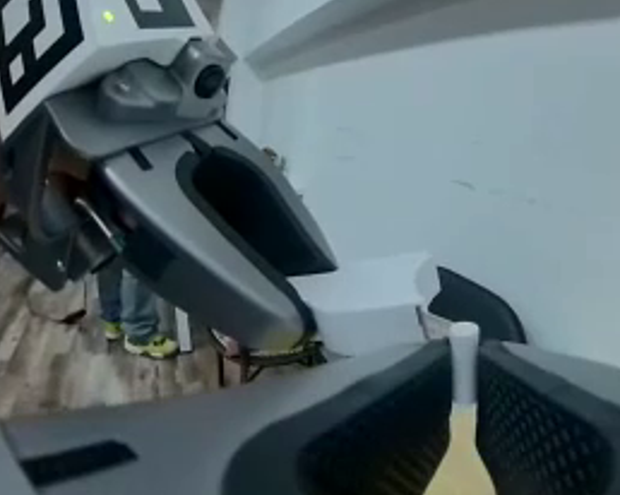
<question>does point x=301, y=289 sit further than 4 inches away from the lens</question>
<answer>Yes.</answer>
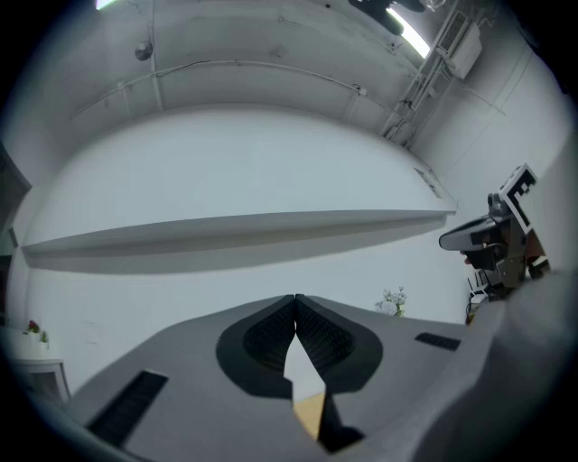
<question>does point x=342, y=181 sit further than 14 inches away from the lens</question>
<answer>Yes.</answer>
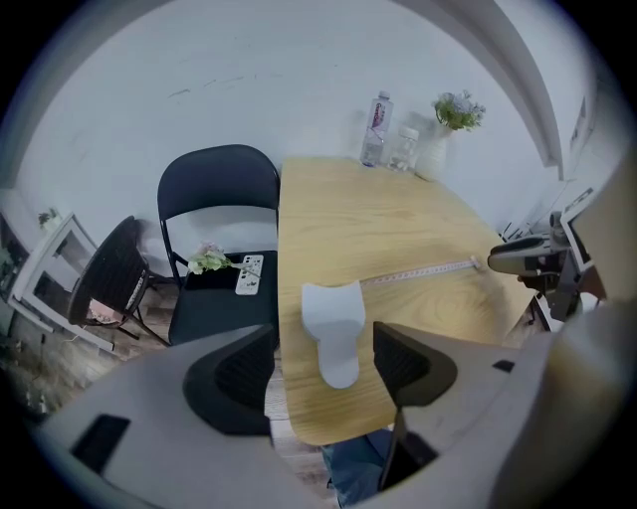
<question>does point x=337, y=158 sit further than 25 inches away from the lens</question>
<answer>No.</answer>
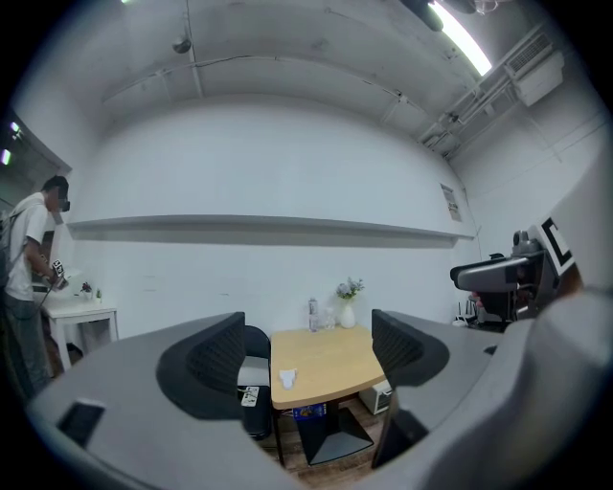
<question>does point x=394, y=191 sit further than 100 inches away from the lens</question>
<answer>No.</answer>
